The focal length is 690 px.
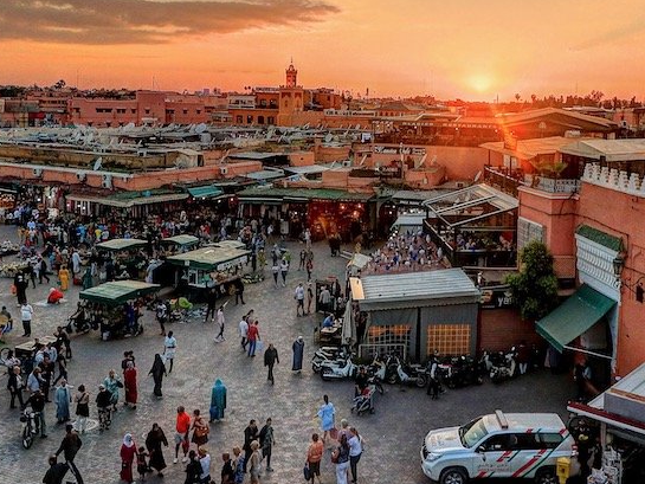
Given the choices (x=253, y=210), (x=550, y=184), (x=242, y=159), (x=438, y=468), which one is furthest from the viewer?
(x=242, y=159)

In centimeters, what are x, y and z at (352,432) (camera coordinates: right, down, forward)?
(63, 351, 1344)

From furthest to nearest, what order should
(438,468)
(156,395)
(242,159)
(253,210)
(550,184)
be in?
(242,159)
(253,210)
(550,184)
(156,395)
(438,468)

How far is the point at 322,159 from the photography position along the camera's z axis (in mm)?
53051

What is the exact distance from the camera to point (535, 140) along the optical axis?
2947cm

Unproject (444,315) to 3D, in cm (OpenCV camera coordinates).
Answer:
(339, 194, 1882)

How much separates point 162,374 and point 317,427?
437 centimetres

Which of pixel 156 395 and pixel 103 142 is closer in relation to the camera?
pixel 156 395

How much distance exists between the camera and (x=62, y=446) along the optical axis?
13.7 metres

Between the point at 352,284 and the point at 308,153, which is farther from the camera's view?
the point at 308,153

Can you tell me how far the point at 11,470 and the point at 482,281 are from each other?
12.6 meters

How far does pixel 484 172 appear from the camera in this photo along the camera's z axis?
1195 inches

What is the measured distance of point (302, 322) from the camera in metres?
22.9

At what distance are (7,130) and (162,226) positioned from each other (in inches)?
1584

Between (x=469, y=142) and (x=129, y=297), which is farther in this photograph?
(x=469, y=142)

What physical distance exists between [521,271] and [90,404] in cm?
1138

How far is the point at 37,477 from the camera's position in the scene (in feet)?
46.0

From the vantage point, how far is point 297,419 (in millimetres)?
16169

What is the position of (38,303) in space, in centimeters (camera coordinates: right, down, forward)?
(-956, 195, 2524)

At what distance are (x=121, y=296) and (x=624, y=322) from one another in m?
13.9

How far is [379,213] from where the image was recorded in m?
36.3

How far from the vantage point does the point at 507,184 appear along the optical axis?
2635cm

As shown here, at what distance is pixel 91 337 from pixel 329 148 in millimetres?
35703
